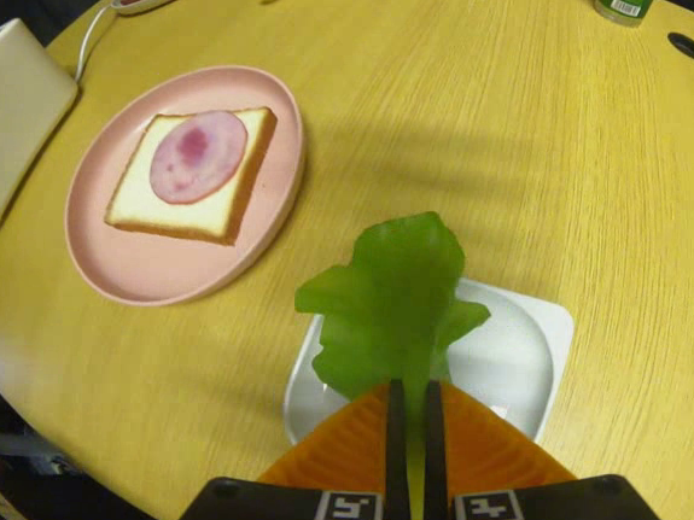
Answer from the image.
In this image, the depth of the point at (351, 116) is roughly 277 millimeters.
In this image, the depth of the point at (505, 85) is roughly 265 millimeters.
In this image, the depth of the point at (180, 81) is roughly 275 millimeters.
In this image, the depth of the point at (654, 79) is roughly 246 millimeters.
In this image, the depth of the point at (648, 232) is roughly 205 millimeters.
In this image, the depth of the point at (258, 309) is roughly 237 millimeters.
